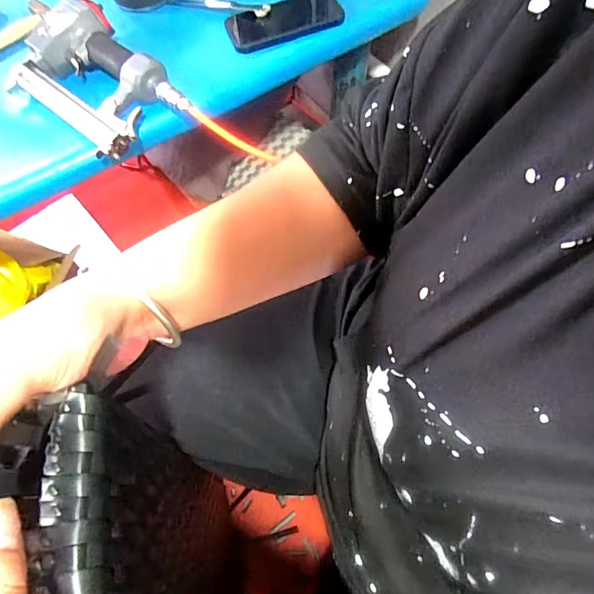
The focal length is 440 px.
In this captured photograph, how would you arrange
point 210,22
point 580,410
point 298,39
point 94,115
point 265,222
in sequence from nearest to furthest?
point 580,410 < point 265,222 < point 94,115 < point 298,39 < point 210,22

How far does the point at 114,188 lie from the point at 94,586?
112.6 centimetres

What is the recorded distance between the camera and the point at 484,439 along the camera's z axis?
19.7 cm

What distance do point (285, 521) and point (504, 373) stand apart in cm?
72.5

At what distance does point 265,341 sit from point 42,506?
0.232 m

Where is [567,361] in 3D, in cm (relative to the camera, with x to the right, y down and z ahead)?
(10.5, 2.5, 18.1)

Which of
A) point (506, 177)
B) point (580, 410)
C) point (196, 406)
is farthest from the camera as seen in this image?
point (196, 406)

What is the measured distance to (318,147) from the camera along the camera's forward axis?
308 mm

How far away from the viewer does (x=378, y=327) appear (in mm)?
264

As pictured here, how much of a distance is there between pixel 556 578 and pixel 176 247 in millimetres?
226

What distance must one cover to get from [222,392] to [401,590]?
0.190 m

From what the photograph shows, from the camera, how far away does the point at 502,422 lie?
0.194 metres

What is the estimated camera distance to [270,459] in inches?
16.80

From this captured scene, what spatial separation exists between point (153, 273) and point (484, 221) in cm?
16.8

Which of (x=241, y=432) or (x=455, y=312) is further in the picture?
(x=241, y=432)

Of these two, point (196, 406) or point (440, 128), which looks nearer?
point (440, 128)

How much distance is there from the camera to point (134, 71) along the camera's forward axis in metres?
0.536

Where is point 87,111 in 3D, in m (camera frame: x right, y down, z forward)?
(-0.266, -0.235, 0.532)

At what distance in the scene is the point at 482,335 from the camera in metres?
0.200

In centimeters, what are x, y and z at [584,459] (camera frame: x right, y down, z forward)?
(10.2, 5.8, 16.7)

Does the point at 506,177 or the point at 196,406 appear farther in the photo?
the point at 196,406

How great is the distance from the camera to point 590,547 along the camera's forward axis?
0.549ft

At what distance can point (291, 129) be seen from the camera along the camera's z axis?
0.989 m
